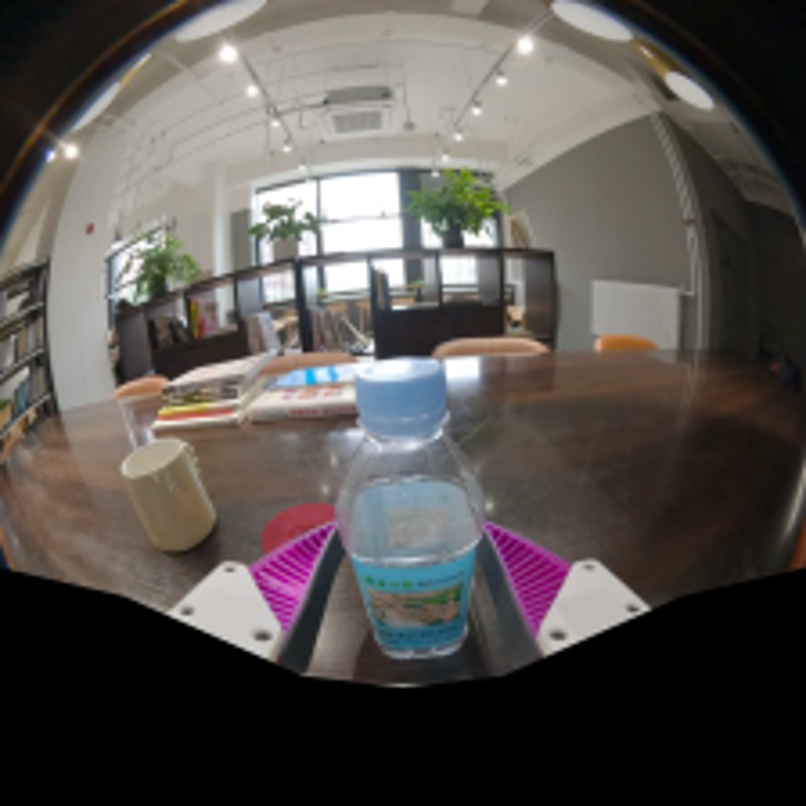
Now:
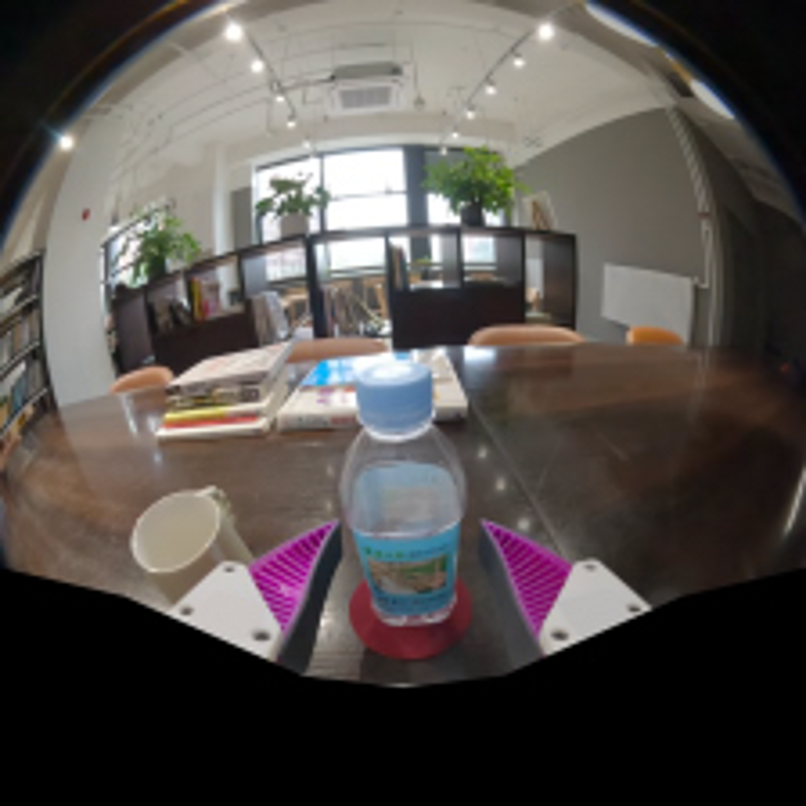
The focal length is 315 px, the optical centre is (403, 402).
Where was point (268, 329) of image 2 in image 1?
[260, 347]
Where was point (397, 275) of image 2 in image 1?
[379, 296]
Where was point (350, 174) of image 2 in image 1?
[346, 198]
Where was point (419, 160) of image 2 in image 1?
[412, 182]
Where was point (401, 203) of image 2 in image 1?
[396, 226]
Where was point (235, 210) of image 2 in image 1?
[235, 232]
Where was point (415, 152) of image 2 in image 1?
[409, 175]
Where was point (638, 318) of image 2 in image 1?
[621, 330]
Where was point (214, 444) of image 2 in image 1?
[198, 432]
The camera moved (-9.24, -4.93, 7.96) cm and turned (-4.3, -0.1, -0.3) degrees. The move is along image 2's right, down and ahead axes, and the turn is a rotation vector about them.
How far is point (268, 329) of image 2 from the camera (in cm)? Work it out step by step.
Same point in image 1: (260, 347)
Lens distortion: too large to triangulate
Depth ≈ 159.4 cm
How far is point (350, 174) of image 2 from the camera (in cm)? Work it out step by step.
Same point in image 1: (346, 198)
Lens distortion: too large to triangulate
Depth ≈ 481.4 cm
